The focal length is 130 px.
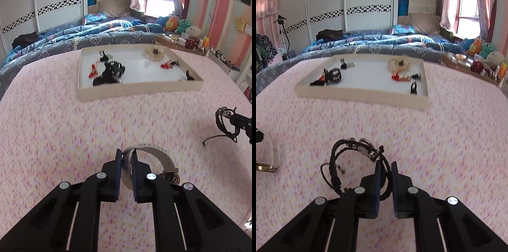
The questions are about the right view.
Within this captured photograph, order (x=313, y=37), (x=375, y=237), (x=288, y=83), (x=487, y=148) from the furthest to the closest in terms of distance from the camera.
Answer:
(x=313, y=37) → (x=288, y=83) → (x=487, y=148) → (x=375, y=237)

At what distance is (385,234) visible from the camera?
0.359 ft

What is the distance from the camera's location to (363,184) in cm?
8.6

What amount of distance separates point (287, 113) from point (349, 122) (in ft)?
0.58

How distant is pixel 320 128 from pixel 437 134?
8.28 inches

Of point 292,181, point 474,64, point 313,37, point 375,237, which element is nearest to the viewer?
point 375,237

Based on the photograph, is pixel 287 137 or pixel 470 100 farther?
pixel 470 100

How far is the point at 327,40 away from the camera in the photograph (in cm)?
175.6

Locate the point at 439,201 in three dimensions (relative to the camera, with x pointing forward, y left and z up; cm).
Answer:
(6.7, -3.7, -4.9)

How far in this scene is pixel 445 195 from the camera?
138mm

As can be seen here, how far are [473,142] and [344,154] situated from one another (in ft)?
0.74

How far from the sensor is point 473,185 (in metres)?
0.14

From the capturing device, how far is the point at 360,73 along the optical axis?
14.45 inches

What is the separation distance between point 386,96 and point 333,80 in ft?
0.55

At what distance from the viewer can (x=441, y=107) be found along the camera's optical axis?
260mm

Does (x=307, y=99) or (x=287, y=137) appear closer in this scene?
(x=287, y=137)

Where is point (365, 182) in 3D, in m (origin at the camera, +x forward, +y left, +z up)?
(0.089, 0.012, -0.042)

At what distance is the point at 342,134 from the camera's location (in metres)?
0.21

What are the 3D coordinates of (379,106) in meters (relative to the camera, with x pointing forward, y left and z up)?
(0.260, 0.006, 0.040)

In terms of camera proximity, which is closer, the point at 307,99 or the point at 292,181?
the point at 292,181

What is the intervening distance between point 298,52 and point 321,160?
368.2 cm

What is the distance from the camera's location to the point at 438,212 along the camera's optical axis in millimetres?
60

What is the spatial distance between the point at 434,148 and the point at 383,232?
0.14m
